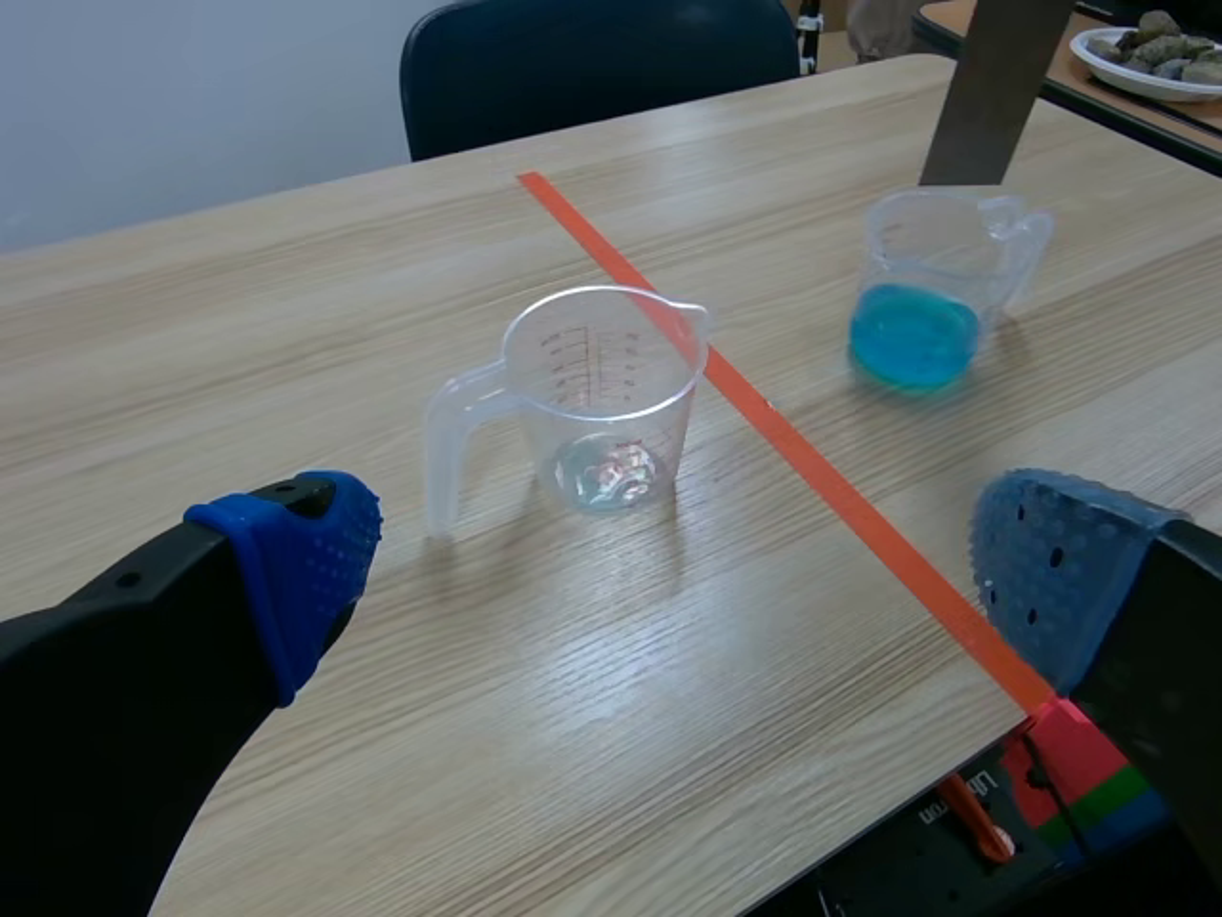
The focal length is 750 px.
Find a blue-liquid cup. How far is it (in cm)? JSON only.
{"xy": [957, 256], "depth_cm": 46.3}
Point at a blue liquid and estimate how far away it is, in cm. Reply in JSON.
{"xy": [913, 335], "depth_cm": 43.2}
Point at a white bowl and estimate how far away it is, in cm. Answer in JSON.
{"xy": [1169, 90], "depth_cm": 72.7}
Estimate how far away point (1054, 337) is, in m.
0.50
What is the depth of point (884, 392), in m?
0.46
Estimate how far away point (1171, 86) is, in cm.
72.5
